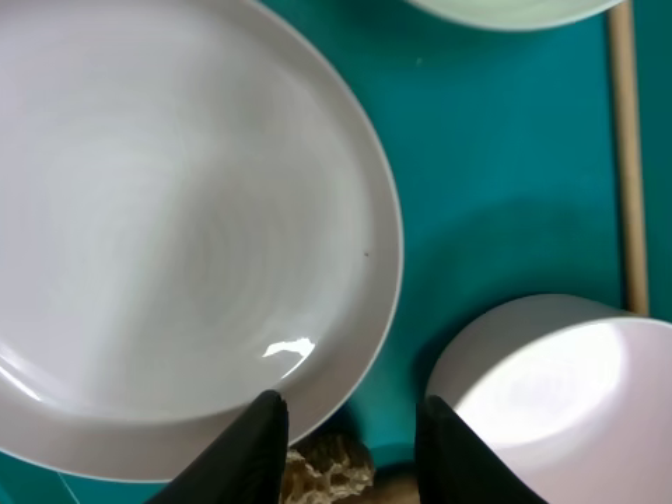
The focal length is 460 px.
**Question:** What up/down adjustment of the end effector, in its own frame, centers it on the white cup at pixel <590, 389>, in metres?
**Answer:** Move 0.080 m down.

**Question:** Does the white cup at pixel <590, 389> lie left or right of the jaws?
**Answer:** From what I can see, right.

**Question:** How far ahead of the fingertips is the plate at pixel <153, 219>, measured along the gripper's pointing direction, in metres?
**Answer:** 0.085 m forward.

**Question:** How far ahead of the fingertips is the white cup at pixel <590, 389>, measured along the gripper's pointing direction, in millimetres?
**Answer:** Close to 94 mm.

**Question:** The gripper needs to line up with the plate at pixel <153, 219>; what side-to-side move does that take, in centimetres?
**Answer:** About 7.3 cm to the left.

